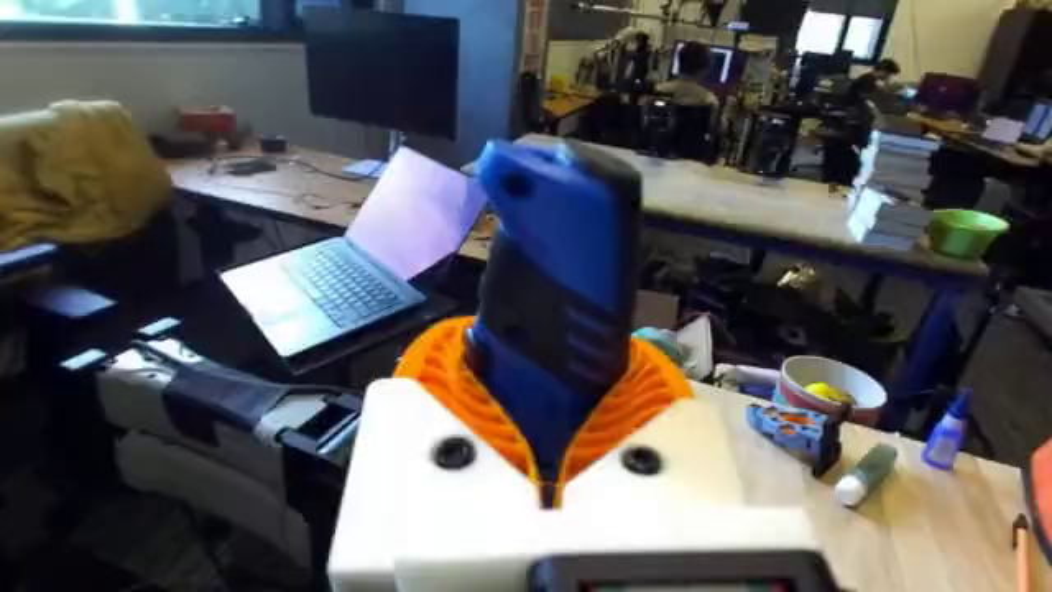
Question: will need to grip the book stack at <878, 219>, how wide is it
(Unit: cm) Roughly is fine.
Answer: 15cm

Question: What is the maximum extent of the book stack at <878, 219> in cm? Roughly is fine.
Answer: 27cm

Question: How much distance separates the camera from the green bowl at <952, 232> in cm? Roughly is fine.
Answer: 189cm

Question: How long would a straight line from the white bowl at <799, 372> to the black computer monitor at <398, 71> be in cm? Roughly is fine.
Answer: 140cm

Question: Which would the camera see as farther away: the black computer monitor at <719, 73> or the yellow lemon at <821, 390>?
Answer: The black computer monitor

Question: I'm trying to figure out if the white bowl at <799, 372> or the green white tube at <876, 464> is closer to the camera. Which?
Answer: The green white tube

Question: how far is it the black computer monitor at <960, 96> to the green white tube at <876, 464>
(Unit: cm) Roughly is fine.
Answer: 593cm

